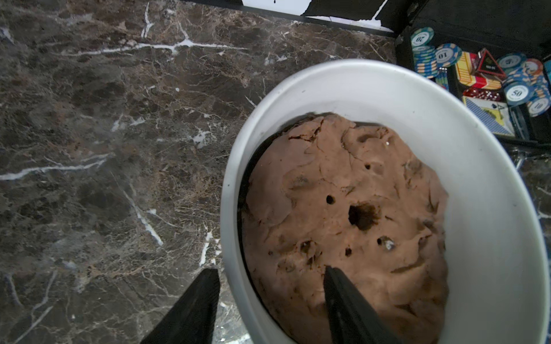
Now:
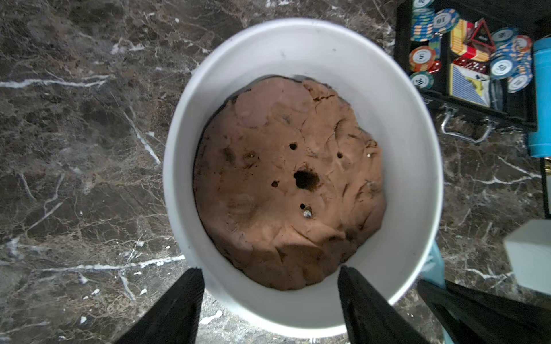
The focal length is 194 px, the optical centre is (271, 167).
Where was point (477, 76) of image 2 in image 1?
[493, 106]
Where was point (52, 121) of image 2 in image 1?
[47, 210]
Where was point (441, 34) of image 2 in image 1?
[445, 69]
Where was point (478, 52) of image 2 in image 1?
[488, 80]
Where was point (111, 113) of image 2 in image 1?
[110, 193]
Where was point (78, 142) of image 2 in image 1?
[73, 232]
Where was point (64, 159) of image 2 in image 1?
[58, 253]
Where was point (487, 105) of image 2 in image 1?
[512, 134]
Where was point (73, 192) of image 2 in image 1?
[66, 291]
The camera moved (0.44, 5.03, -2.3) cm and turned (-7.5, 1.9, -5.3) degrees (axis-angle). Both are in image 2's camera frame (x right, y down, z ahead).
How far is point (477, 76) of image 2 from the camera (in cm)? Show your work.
Same point in image 1: (493, 106)
Lens distortion: small, but non-square pixels can throw off triangulation
Depth ≈ 36.7 cm
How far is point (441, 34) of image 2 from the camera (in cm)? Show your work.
Same point in image 1: (445, 69)
Lens distortion: small, but non-square pixels can throw off triangulation
Depth ≈ 35.8 cm
